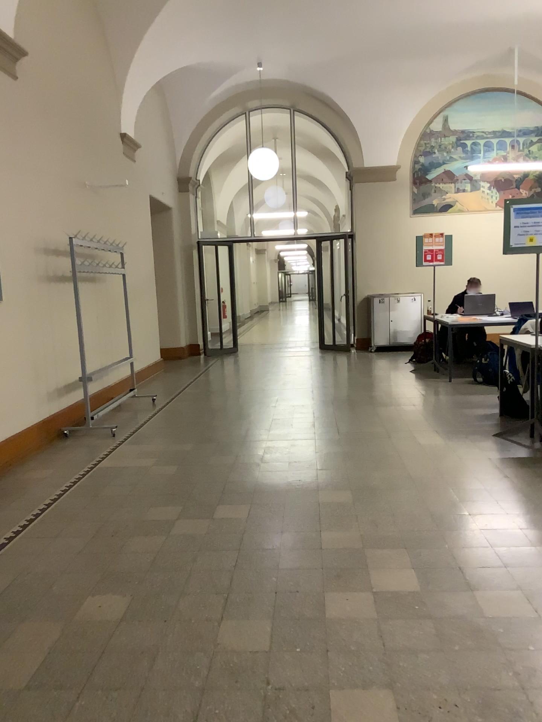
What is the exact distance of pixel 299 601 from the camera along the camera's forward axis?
241cm

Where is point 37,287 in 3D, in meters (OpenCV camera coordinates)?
(-1.93, -0.54, 4.96)

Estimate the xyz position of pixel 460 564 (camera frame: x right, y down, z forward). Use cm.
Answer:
(84, 94, 266)

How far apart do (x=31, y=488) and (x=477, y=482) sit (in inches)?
113

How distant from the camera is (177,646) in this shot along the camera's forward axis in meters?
2.15

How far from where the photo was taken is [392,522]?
10.3 ft

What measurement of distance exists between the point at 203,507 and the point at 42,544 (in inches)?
34.7

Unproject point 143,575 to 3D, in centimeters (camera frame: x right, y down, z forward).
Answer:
(-56, 99, 268)

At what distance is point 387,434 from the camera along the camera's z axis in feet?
15.8

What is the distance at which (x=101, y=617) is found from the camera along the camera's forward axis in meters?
2.35

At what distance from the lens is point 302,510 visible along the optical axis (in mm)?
3367

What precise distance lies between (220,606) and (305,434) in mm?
2596

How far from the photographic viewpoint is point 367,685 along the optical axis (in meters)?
1.90

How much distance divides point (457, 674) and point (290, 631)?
1.94ft

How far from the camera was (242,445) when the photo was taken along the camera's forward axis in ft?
15.4

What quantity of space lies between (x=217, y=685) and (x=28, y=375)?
11.5 ft

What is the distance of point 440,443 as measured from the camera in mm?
4531

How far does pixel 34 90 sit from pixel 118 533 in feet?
12.5
